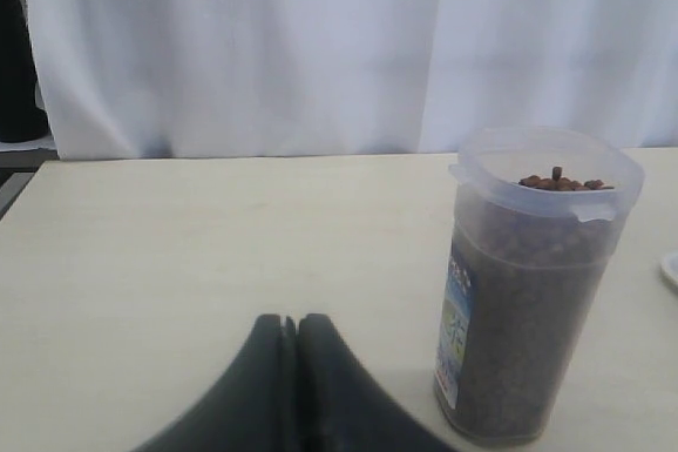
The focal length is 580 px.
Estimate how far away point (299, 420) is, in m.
0.10
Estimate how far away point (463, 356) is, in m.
0.31
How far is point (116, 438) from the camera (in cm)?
34.1
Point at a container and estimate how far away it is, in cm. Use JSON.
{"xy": [533, 249], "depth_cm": 25.1}
